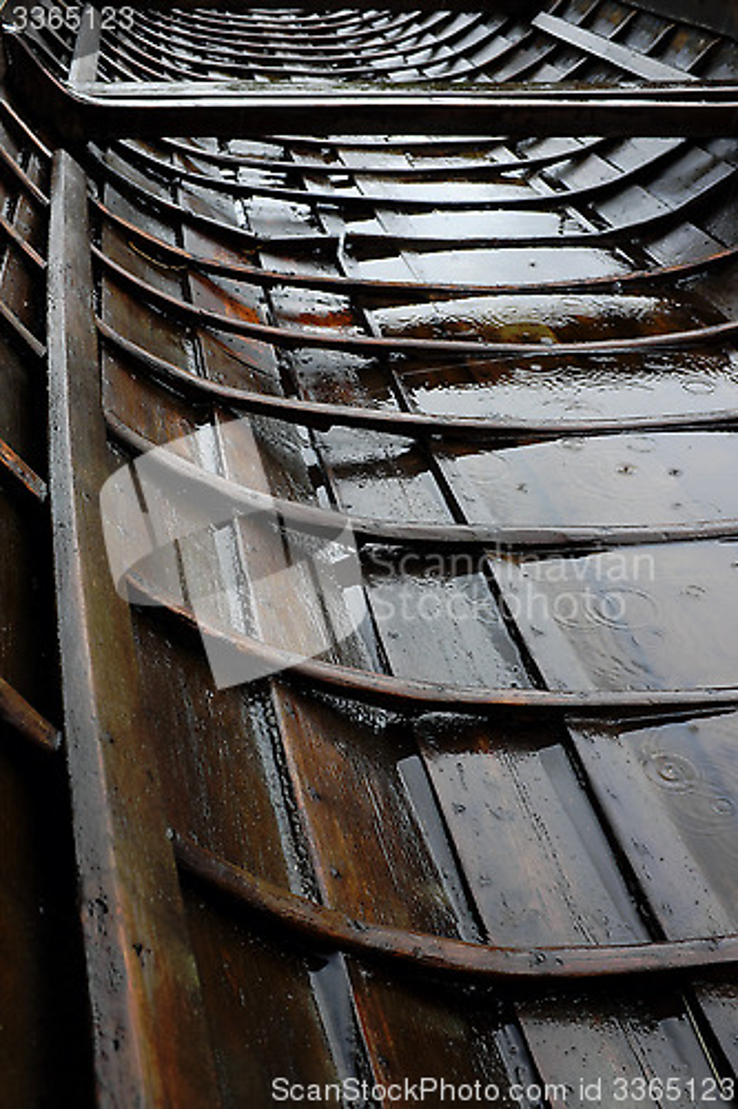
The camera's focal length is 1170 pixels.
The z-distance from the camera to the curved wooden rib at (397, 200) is 2.25 m.
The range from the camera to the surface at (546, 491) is 1.51 m.
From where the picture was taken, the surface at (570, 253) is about 2.09 m away.
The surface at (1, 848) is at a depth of 0.92 m.
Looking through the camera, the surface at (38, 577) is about 1.09 m away.
